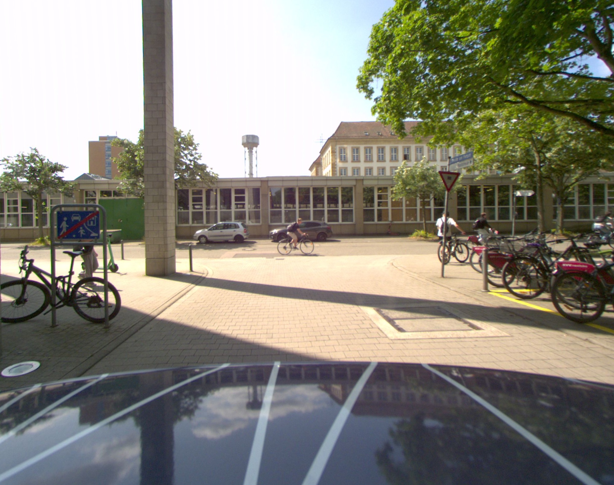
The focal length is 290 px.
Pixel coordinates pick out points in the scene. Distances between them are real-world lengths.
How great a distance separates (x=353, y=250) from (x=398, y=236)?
9.21 m

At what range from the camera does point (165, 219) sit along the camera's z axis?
771 cm

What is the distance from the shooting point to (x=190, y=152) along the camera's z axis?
19.8 metres

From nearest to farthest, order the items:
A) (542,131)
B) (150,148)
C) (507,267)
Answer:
(507,267) → (150,148) → (542,131)

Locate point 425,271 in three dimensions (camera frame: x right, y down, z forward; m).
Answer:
(3.76, 0.89, 9.77)

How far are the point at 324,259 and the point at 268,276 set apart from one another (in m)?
4.80

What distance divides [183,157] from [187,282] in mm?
12671

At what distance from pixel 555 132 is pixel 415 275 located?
8.91 metres

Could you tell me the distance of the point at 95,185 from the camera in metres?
21.2

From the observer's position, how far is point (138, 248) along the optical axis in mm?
17290

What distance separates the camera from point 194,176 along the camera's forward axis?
1850 centimetres

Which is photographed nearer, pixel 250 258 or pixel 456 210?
pixel 250 258

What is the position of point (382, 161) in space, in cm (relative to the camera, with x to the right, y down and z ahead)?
(1635, -1772, 6313)

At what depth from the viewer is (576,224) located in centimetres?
2580

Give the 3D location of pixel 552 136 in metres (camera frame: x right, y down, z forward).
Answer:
(9.60, -4.20, 12.05)

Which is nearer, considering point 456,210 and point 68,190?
point 68,190

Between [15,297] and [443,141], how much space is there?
37.5 ft

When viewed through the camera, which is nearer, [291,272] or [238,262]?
[291,272]

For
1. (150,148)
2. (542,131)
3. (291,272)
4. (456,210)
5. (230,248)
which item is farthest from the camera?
(456,210)

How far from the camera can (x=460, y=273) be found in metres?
9.17

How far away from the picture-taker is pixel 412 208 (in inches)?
968

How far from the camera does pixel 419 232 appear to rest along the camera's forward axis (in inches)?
970

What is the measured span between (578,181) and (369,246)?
1612 cm
